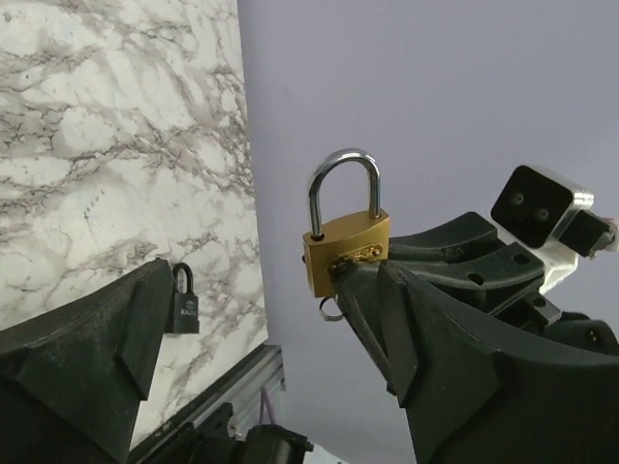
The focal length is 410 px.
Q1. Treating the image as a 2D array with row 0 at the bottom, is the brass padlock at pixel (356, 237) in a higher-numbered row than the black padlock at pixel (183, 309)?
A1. yes

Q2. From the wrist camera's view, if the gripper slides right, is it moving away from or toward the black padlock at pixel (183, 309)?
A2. away from

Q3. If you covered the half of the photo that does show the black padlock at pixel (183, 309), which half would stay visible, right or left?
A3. right

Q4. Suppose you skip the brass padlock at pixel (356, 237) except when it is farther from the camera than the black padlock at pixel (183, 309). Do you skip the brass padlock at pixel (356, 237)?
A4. yes

